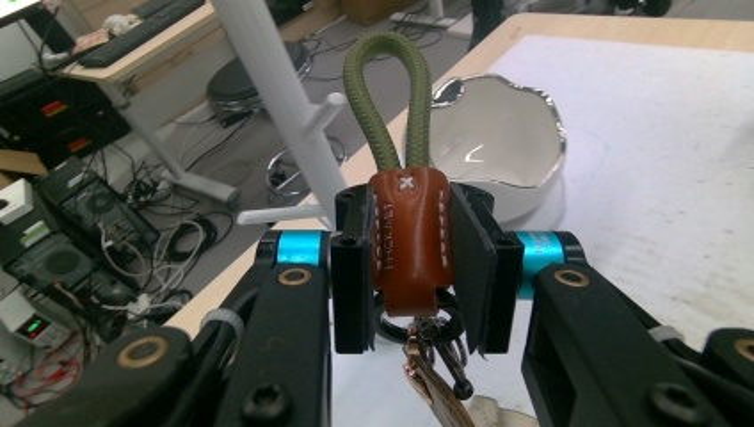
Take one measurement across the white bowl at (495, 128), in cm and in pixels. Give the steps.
Actual size: about 11.9 cm
Edge pixels: (440, 87), (553, 184)
Size in pixels = sqrt((553 - 440)^2 + (184 - 87)^2) = 149 px
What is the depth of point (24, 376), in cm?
119.1
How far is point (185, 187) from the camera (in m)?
1.640
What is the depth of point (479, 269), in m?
0.081
